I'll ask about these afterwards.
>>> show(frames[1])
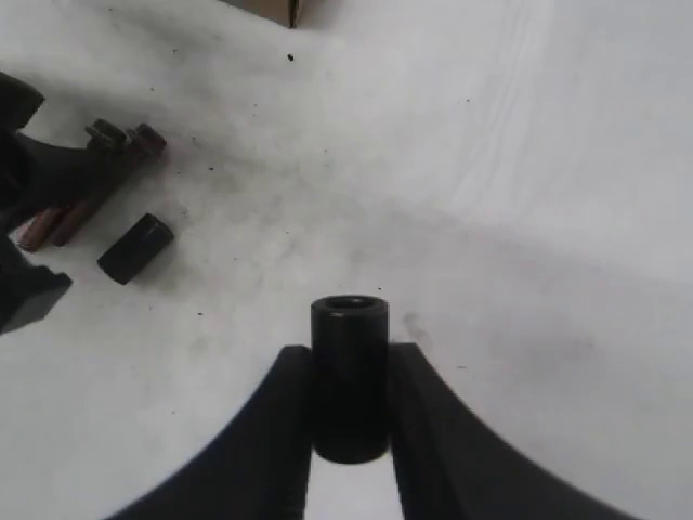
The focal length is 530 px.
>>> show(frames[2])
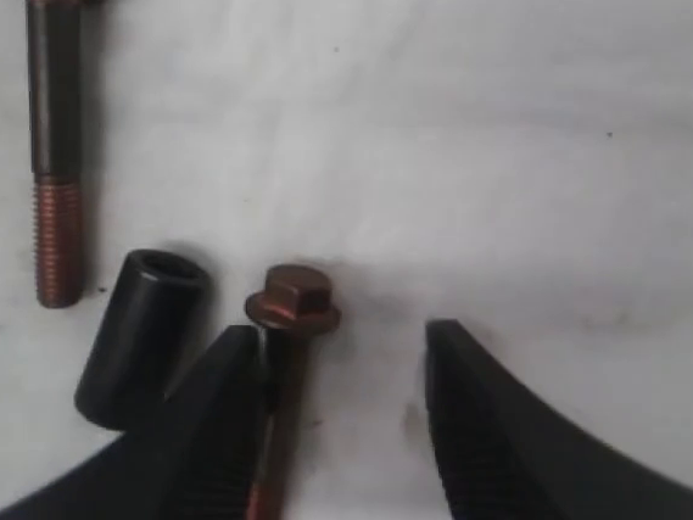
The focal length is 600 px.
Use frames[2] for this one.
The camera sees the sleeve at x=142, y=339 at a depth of 12.1 centimeters.
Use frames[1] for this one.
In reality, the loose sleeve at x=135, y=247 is 1.8 centimeters wide.
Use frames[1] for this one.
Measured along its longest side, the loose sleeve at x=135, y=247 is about 3.5 centimeters.
